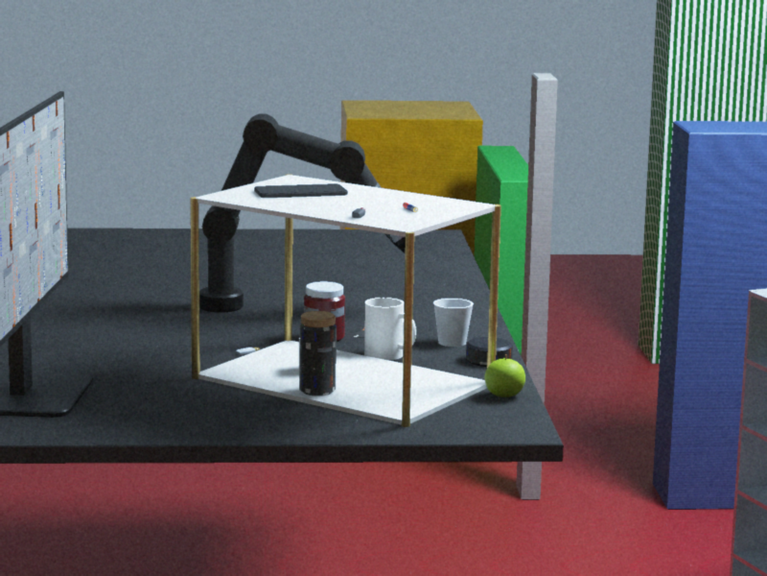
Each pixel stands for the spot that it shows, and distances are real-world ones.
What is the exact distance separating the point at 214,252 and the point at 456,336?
21.31 inches

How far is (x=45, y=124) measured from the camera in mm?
3163

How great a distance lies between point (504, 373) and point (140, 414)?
61.8cm

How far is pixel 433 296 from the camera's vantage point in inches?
152.11

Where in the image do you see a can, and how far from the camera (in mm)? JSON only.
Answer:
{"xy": [480, 350], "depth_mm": 3362}

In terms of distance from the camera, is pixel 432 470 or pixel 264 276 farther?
pixel 432 470

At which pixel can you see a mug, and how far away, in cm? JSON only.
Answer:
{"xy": [384, 328], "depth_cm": 338.2}

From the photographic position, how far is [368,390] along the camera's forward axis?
318.9 centimetres

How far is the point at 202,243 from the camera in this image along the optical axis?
430.2 centimetres

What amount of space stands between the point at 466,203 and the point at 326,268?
37.07 inches

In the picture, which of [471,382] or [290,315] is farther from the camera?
[290,315]

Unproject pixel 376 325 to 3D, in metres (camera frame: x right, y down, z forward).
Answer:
(-0.013, 0.069, 3.384)

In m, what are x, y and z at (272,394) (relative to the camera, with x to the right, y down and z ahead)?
(-0.189, 0.181, 3.177)

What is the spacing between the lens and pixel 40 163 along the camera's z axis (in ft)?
10.296

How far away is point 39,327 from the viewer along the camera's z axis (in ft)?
11.709

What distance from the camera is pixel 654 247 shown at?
632.3 centimetres

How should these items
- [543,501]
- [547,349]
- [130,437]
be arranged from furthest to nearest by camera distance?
[547,349], [543,501], [130,437]

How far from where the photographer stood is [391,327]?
11.103 ft

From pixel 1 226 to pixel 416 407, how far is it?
0.744m
